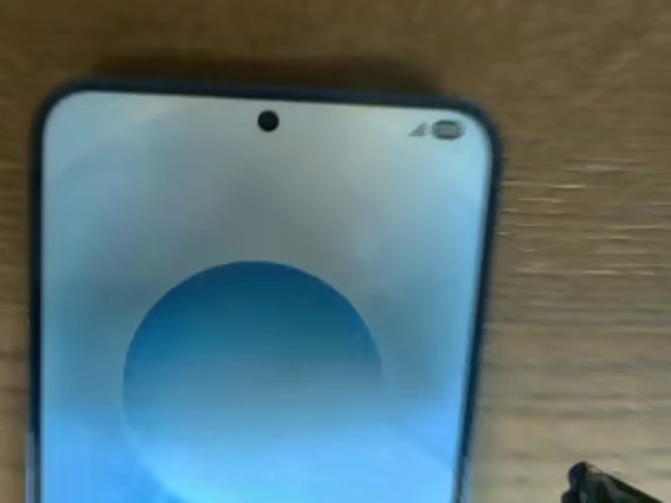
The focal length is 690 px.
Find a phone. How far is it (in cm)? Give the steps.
Location: (260, 222)
Endpoints: (33, 366), (474, 375)
Size in the image = √((474 − 33)² + (375 − 366)²) = 441 px
Physical size ≈ 7.6 cm
Depth = focal length × physical size / size in the image = 690 × 7.6 / 441 = 11.9 cm
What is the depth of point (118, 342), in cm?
11.8
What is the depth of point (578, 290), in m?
0.125
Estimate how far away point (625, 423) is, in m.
0.129
